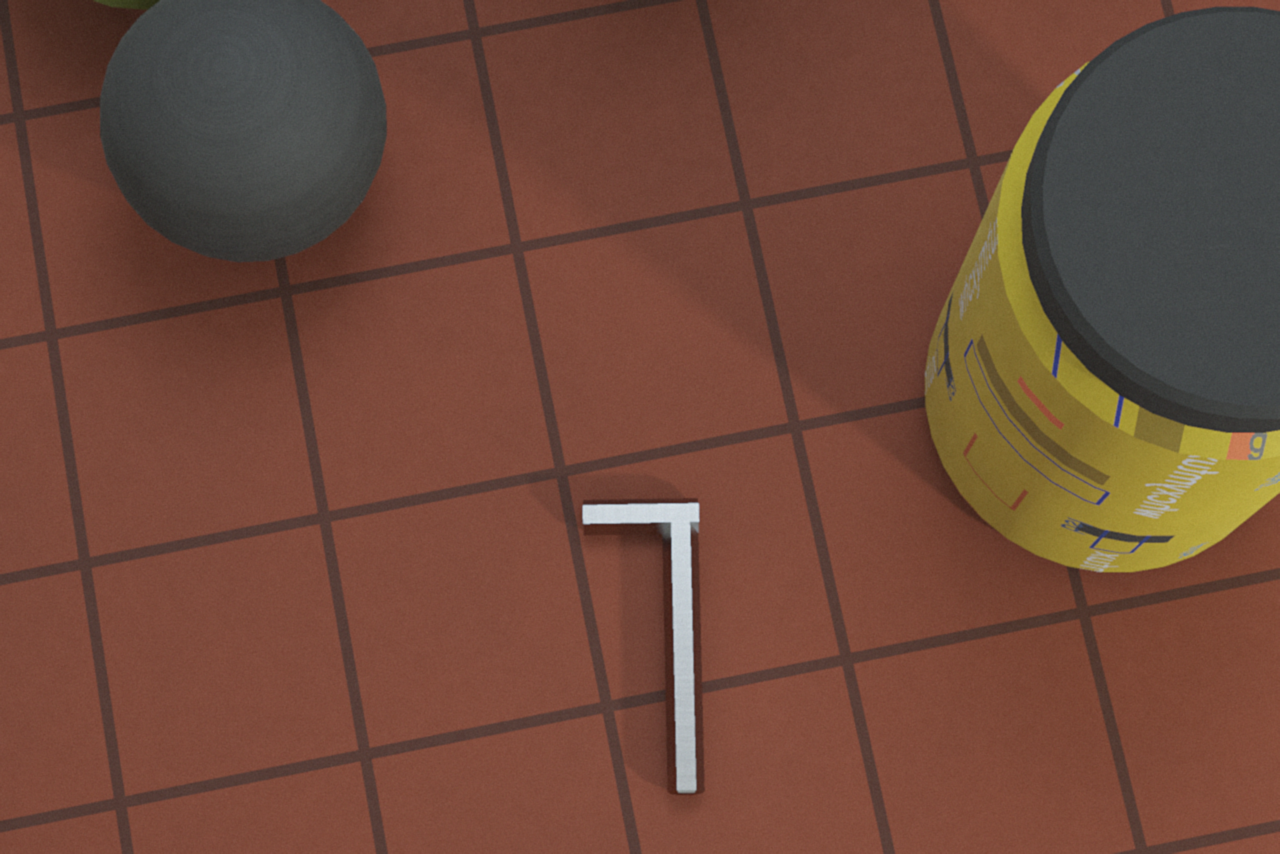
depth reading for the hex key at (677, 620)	572 millimeters
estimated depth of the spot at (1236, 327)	448 millimeters
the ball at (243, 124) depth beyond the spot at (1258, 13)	78 millimeters
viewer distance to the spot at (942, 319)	564 millimeters
